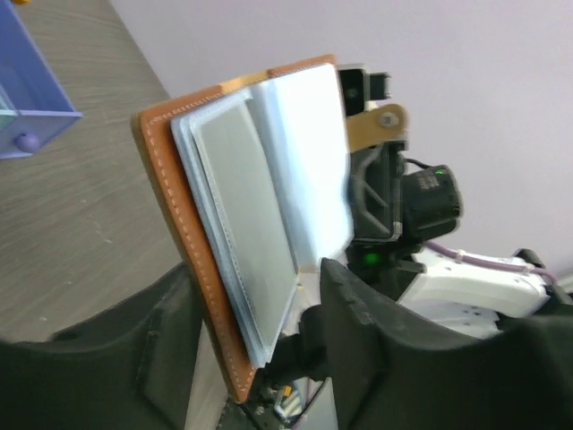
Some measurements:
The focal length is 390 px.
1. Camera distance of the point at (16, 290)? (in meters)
0.302 meters
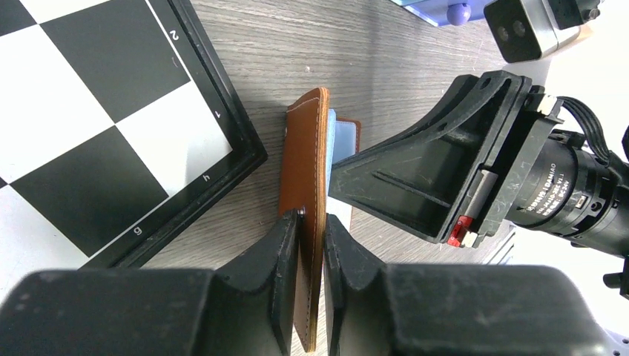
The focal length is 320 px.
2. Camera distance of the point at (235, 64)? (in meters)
0.170 meters
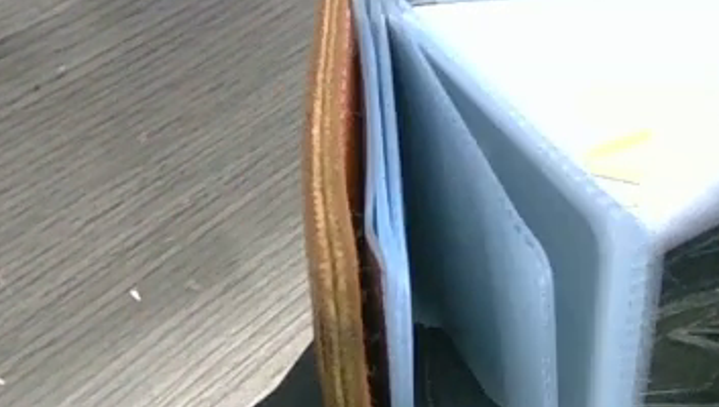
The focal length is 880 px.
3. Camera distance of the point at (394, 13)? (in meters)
0.110 meters
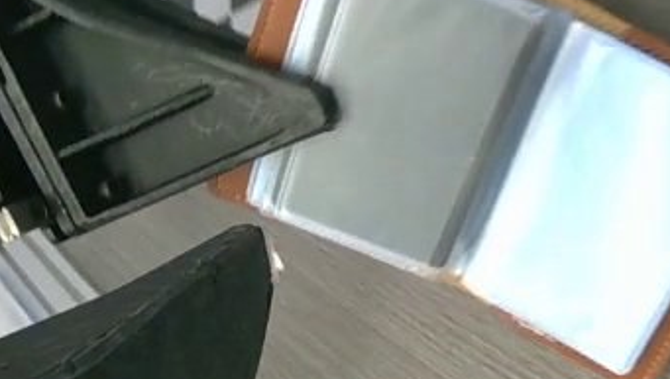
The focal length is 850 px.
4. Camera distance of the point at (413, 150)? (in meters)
0.258 meters
